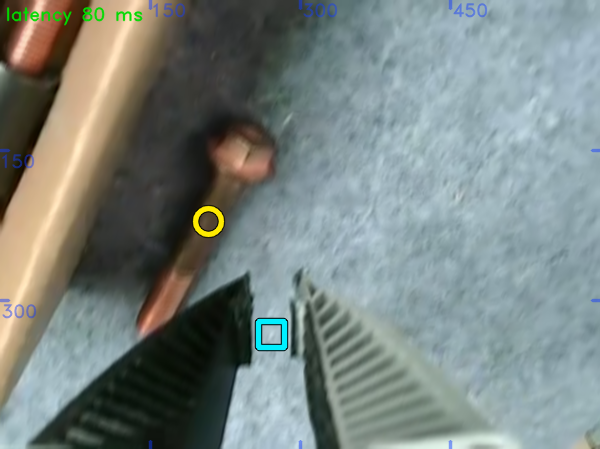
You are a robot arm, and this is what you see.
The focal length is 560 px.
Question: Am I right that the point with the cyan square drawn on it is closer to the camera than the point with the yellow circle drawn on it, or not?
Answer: nope

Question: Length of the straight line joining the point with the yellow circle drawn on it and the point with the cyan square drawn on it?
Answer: 1.9 inches

